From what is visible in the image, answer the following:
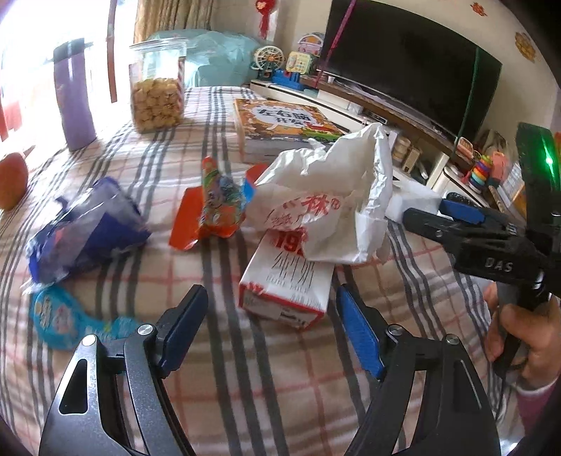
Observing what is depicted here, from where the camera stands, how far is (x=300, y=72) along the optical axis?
131.1 centimetres

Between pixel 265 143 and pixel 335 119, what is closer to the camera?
pixel 265 143

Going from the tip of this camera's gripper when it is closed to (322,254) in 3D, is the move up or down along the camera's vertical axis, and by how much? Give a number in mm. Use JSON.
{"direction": "up", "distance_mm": 22}

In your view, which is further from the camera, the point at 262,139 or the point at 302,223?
the point at 262,139

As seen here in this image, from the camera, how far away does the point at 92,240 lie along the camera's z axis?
9.9 centimetres

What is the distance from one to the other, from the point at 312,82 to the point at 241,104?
1.261m

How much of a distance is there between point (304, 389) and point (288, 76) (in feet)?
5.833

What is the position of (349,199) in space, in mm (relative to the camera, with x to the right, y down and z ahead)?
(38, -15, 99)

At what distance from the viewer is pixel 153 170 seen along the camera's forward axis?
21.1 centimetres

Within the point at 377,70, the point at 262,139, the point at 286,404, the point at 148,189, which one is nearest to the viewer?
the point at 286,404

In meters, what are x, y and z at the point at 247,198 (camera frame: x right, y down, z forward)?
(-0.013, -0.018, 0.121)

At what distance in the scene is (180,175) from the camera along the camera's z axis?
20.9 centimetres

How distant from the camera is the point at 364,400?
0.094 m

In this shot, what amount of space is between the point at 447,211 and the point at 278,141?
0.694 ft

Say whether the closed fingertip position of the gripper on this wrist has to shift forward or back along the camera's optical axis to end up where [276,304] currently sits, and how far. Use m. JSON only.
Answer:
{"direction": "back", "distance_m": 0.024}

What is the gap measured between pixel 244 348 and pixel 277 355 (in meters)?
0.019

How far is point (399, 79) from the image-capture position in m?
0.946

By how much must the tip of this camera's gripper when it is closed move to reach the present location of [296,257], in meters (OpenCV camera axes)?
(0.015, -0.020, -0.013)

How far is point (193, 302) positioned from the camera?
0.308ft

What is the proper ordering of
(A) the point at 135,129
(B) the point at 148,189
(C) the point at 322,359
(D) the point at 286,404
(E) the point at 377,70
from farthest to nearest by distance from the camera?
(E) the point at 377,70
(A) the point at 135,129
(B) the point at 148,189
(C) the point at 322,359
(D) the point at 286,404

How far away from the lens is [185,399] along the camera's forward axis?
8.7cm

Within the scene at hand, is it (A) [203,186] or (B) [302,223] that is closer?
(B) [302,223]

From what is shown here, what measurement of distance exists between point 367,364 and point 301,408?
5.8cm

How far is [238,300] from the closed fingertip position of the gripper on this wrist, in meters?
0.021

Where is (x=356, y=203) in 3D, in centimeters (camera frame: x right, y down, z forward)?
(4.1, -1.3, 9.7)

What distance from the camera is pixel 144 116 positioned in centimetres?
25.6

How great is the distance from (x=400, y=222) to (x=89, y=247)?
0.249 metres
